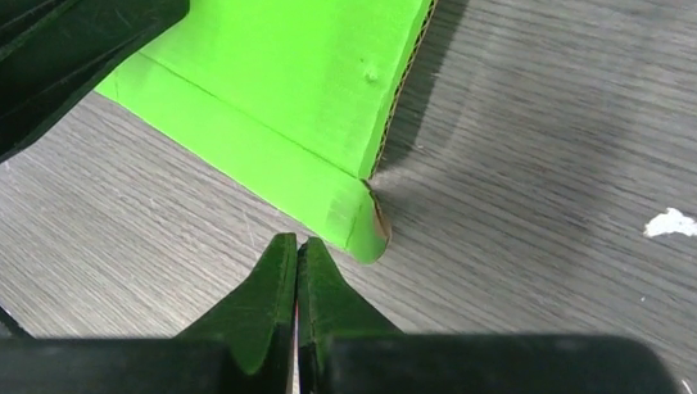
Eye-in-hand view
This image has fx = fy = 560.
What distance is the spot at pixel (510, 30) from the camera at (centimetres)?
Looks like 13 cm.

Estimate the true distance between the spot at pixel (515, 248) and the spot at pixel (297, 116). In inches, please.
Approximately 3 in.

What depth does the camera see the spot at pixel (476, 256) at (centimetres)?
Around 15 cm.

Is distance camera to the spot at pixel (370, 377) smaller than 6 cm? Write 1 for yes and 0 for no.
1

